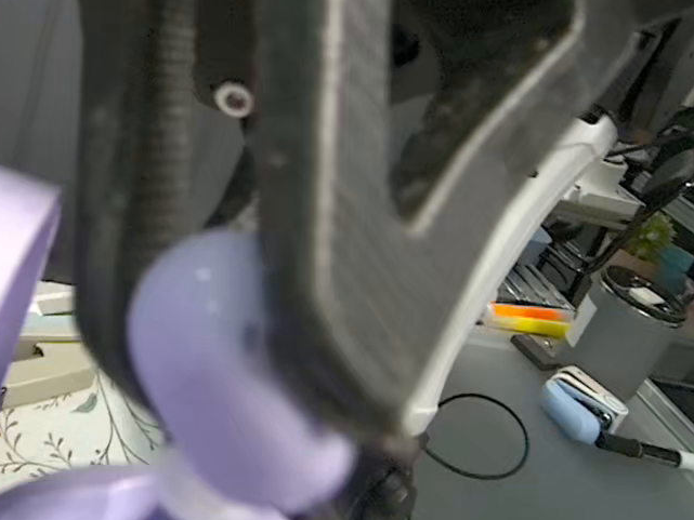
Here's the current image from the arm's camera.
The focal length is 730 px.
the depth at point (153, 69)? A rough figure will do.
approximately 7 cm
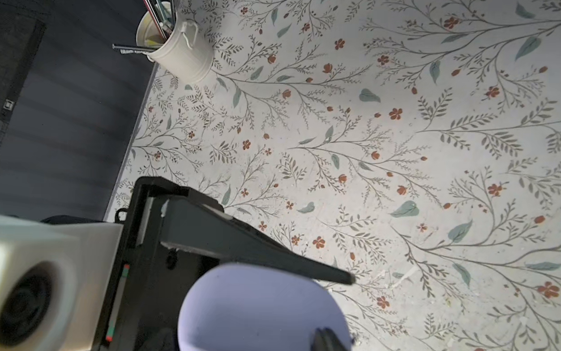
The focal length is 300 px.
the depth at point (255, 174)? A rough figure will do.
approximately 51 cm
